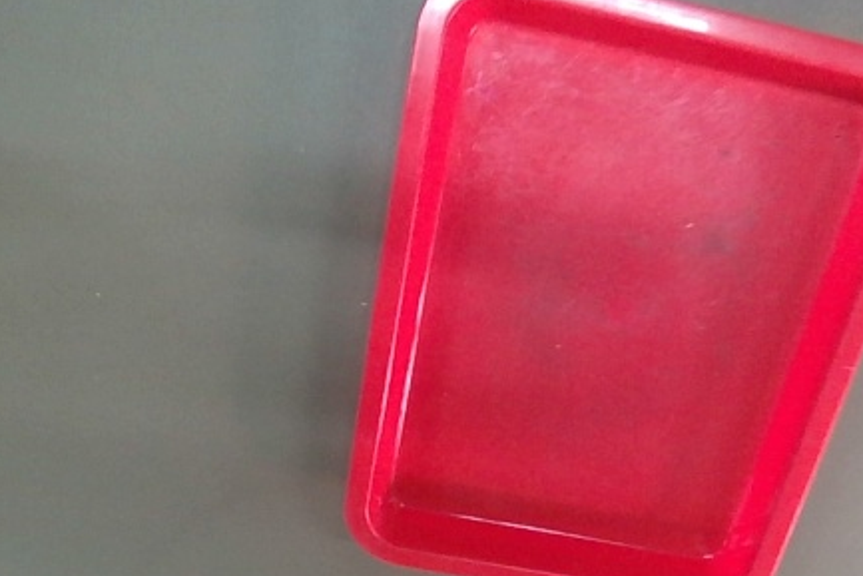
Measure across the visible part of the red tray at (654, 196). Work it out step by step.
True size ≈ 26.1 cm
Opposite edges: (386, 246), (858, 356)
Size in pixels = √((858 - 386)² + (356 - 246)²) = 485 px
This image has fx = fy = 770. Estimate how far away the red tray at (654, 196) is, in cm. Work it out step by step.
Depth = focal length × true size / size in pixels = 770 × 26.1 / 485 = 41.4 cm
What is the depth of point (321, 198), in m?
0.418
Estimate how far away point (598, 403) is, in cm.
46.1
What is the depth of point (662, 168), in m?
0.411
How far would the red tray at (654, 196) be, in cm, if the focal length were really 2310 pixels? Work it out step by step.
Depth = focal length × true size / size in pixels = 2310 × 26.1 / 485 = 124.3 cm
